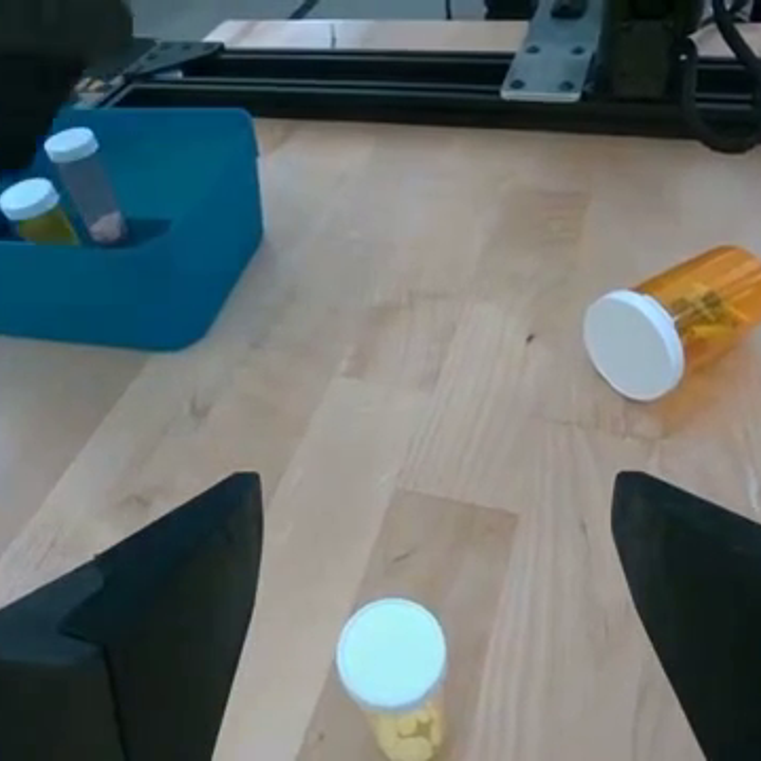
If a conveyor moved the small bottle at (x=662, y=326) sideways until it reached the gripper, would it carry the small bottle at (x=662, y=326) left or right in the camera image?
=> left
Does the left side of the frame lie nearer to the small bottle at (x=662, y=326) than the right side does?
=> no
